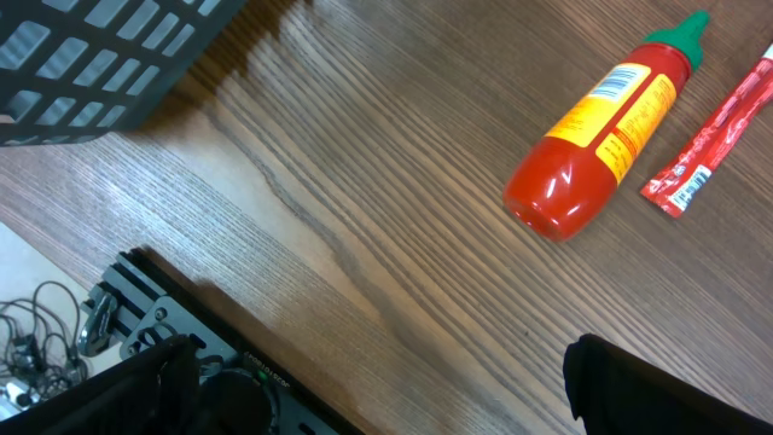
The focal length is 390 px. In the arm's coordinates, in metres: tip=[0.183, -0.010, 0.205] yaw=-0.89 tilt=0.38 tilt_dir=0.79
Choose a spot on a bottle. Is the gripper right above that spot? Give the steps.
Bottle: at (568, 177)
Spot straight below the gripper: (397, 238)
Offset right in the image ≈ 0.109 m
Offset up in the image ≈ 0.049 m
Image right, in the arm's axes = (cos(yaw), sin(yaw)) = (cos(-0.89), sin(-0.89)) = (0.629, -0.777)
Image up, in the arm's axes = (-sin(yaw), cos(yaw)) = (0.777, 0.629)
Move = offset right × image right + offset up × image up = 0.109 × (0.629, -0.777) + 0.049 × (0.777, 0.629) = (0.107, -0.054) m
Target = tip + move = (0.183, -0.010) + (0.107, -0.054) = (0.290, -0.064) m
Distance to move = √(0.107² + (-0.054)²) = 0.120 m
Lined up (within 0.02 m)? 0.120 ≥ 0.02, so no
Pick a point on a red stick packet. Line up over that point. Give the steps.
Red stick packet: at (680, 180)
Spot straight below the gripper: (397, 238)
Offset right in the image ≈ 0.209 m
Offset up in the image ≈ 0.048 m
Image right, in the arm's axes = (cos(yaw), sin(yaw)) = (cos(-0.89), sin(-0.89)) = (0.629, -0.777)
Image up, in the arm's axes = (-sin(yaw), cos(yaw)) = (0.777, 0.629)
Move = offset right × image right + offset up × image up = 0.209 × (0.629, -0.777) + 0.048 × (0.777, 0.629) = (0.169, -0.132) m
Target = tip + move = (0.183, -0.010) + (0.169, -0.132) = (0.352, -0.142) m
Distance to move = √(0.169² + (-0.132)²) = 0.214 m
Lined up before the move (within 0.02 m)? 0.214 ≥ 0.02, so no
